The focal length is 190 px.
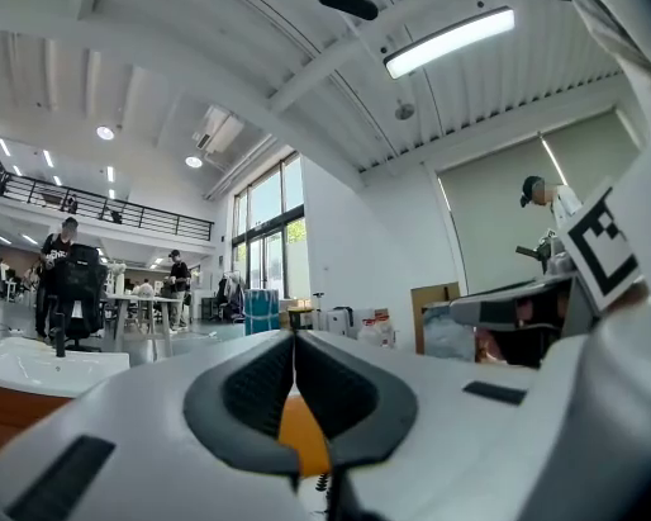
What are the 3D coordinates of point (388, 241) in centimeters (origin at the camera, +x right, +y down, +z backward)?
(96.6, -27.8, -292.6)

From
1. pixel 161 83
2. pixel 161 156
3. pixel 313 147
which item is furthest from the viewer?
pixel 161 156

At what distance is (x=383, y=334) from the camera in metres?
2.25

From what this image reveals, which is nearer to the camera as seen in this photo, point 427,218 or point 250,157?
point 427,218

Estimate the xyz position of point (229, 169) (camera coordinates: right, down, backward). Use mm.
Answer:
(-3105, -2994, -5333)

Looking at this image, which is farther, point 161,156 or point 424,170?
point 161,156

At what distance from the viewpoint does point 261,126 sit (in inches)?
60.46

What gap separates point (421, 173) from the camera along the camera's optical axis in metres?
2.66

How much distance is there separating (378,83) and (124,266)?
305.6 centimetres

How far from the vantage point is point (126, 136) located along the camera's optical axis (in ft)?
11.02

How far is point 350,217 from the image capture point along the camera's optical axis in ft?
10.86

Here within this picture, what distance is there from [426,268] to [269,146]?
486.5cm

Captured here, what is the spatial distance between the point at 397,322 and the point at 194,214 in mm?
6960

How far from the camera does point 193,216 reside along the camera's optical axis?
576.1 centimetres

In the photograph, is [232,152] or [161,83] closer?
[161,83]

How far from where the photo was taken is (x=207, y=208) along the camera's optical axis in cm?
619.0

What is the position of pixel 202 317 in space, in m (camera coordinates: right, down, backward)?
(-4.230, 2.133, -5.815)

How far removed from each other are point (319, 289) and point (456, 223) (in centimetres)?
246.5

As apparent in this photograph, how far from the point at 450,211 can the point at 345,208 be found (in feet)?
5.58

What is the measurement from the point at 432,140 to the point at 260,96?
249.9cm

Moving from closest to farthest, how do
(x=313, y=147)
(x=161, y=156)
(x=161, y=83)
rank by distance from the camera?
(x=313, y=147), (x=161, y=83), (x=161, y=156)

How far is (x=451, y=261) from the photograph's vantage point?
2442 millimetres

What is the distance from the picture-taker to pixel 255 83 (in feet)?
4.12
